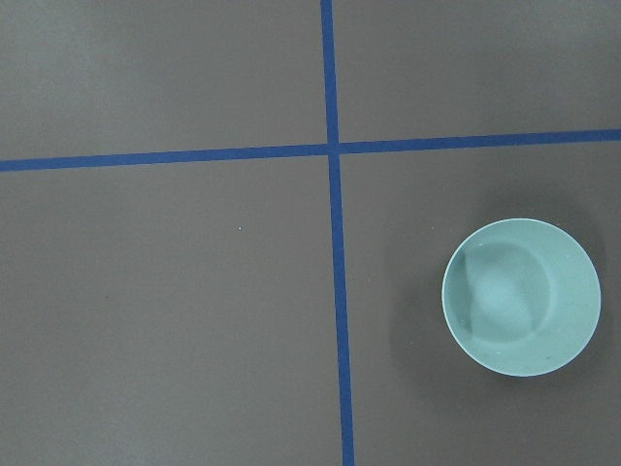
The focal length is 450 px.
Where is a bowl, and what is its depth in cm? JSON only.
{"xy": [522, 296], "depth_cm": 38.1}
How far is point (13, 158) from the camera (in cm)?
40.2
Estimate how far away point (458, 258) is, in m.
0.385
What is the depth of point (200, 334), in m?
0.391
